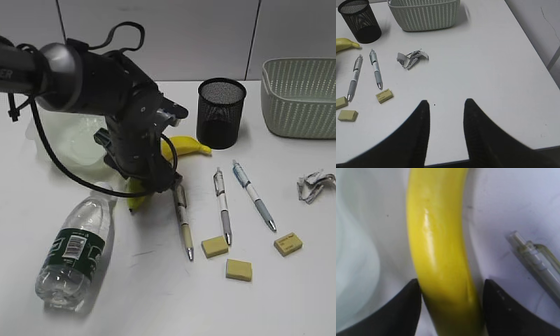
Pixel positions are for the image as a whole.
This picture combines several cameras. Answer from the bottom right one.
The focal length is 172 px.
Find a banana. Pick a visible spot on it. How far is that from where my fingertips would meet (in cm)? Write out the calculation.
Where the fingertips would meet: at (451, 291), depth ≈ 12.0 cm
Banana: at (440, 244), depth ≈ 9.9 cm
Ahead = object depth - fingertip depth = 9.9 - 12.0 = -2.1 cm
Right of the fingertips ≈ -0.6 cm
Down from the fingertips ≈ -3.2 cm
Total distance = sqrt(ahead^2 + right^2 + down^2) = sqrt((-2.1)^2 + (-0.6)^2 + (-3.2)^2) = 3.9 cm
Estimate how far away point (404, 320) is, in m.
0.084
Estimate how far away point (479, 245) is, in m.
0.126
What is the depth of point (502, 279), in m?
0.125
